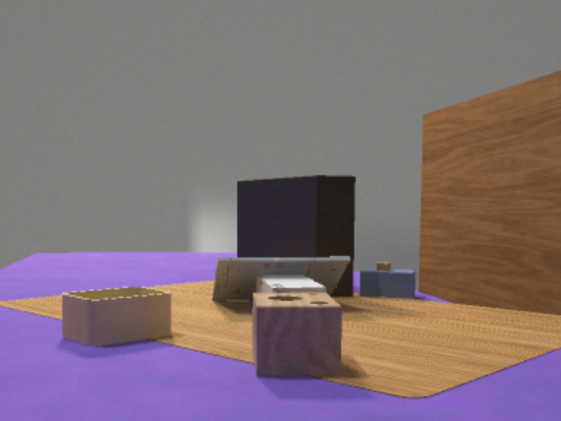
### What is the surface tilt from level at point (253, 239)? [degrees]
Approx. 90°

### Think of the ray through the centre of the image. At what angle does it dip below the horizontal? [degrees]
Approx. 0°

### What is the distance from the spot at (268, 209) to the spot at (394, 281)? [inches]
Approx. 7.9 in

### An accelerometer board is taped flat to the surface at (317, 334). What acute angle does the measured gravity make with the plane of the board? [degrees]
Approx. 0°

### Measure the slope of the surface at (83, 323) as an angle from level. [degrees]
Approx. 90°

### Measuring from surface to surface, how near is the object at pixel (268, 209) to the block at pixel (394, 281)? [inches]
Approx. 0.3 in

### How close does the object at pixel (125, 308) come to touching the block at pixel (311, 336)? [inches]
Approx. 3.8 in

